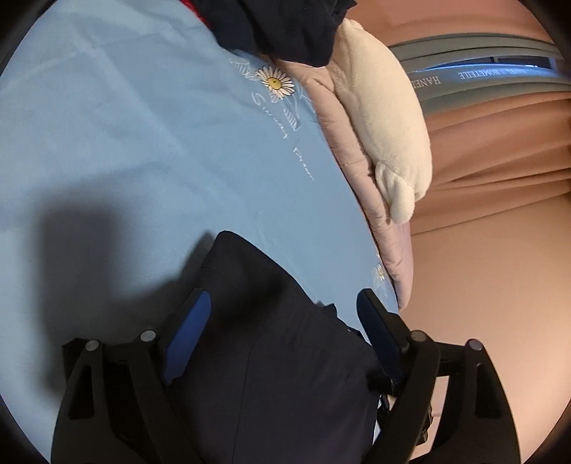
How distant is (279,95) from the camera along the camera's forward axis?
0.326 m

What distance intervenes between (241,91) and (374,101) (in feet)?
0.980

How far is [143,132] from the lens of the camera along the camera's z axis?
135 mm

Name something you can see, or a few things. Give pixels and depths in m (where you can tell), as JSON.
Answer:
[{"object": "blue bedsheet", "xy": [125, 125], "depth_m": 0.121}, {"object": "white pillow", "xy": [385, 136], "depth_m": 0.428}, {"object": "dark jacket", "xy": [271, 357]}]

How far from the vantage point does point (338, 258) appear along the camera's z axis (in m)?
0.382

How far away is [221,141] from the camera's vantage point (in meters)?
0.206

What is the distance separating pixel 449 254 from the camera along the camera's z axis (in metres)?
1.174

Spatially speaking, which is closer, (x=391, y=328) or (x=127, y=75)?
(x=391, y=328)

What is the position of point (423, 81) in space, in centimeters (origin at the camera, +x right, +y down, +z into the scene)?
(69.4, -75.6, 75.0)

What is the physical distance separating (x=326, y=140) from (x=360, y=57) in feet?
0.693

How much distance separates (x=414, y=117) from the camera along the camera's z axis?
42.2 cm

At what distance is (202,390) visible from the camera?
119 mm

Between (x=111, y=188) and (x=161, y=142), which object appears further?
(x=161, y=142)

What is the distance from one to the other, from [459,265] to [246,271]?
4.820 feet

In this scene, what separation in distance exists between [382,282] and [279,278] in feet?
1.837

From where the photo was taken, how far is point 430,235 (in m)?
1.362

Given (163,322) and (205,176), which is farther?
(205,176)

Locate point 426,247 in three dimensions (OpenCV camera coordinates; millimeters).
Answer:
(994, 108, 1329)
